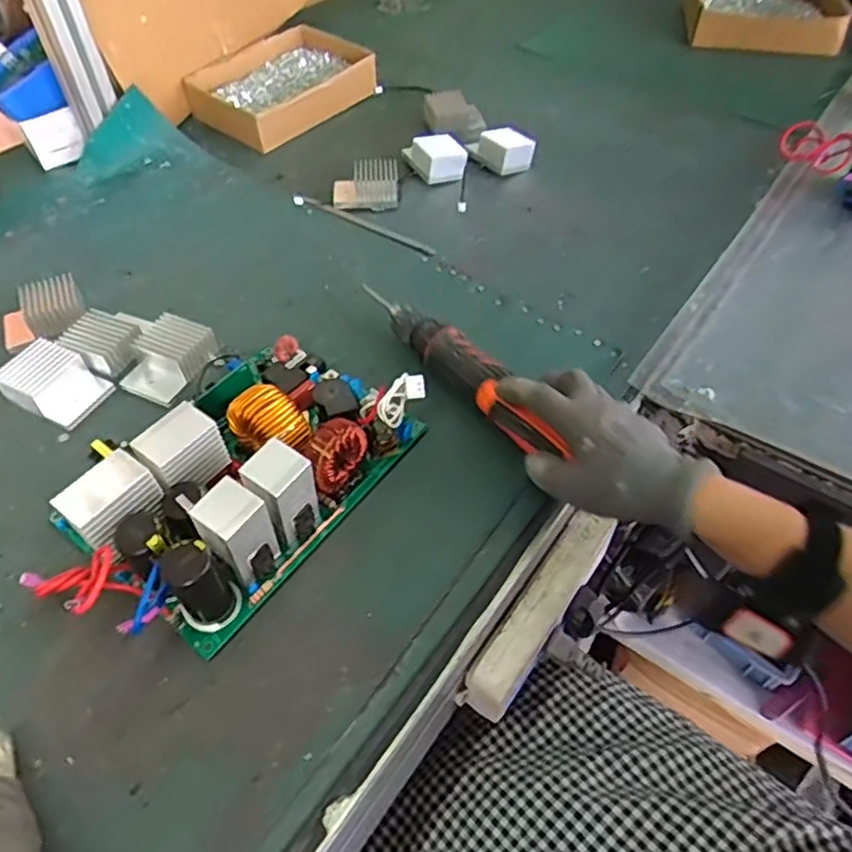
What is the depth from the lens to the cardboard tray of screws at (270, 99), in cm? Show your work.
Opposite edges: (204, 124), (366, 48)
True span across the view ≈ 23.3 cm
Span in the image = √((366 − 204)² + (124 − 48)²) = 179 px
Focal length ≈ 660 px
Depth = focal length × true span ÷ span in the image = 660 × 23.3 ÷ 179 = 85.9 cm
